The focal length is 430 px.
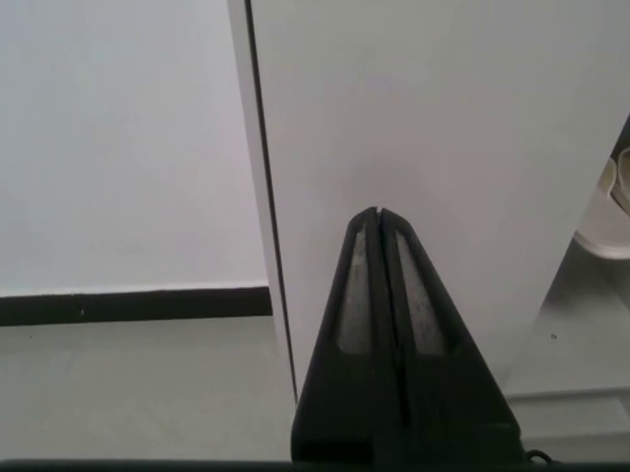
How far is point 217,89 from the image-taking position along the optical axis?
1.677ft

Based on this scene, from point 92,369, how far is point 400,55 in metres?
0.664

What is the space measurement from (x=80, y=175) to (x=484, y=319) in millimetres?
522

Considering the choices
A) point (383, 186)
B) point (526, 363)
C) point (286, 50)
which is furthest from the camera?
point (526, 363)

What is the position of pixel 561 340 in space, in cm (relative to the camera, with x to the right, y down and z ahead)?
(31.8, 13.5, 53.6)

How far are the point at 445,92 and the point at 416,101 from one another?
0.017 meters

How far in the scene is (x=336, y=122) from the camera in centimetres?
25.7

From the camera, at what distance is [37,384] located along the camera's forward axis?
2.193ft

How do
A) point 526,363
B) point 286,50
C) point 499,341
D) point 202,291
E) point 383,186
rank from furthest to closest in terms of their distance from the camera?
1. point 202,291
2. point 526,363
3. point 499,341
4. point 383,186
5. point 286,50

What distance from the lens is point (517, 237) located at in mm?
319

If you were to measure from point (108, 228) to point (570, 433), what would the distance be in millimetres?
706

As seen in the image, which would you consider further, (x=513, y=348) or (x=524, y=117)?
(x=513, y=348)

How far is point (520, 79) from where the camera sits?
24.3 centimetres

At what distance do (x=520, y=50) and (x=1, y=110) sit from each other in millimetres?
565

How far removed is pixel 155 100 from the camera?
0.519 m

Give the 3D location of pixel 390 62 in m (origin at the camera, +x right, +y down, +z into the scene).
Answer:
(0.042, -0.096, 0.236)

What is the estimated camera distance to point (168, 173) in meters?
0.580

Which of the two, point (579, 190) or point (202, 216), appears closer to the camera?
point (579, 190)

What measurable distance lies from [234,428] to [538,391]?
0.400m

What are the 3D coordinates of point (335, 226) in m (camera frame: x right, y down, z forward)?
(0.015, -0.007, 0.304)

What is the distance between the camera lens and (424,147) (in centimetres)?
26.9

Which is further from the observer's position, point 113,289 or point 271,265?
point 113,289

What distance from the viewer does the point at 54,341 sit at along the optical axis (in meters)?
0.719
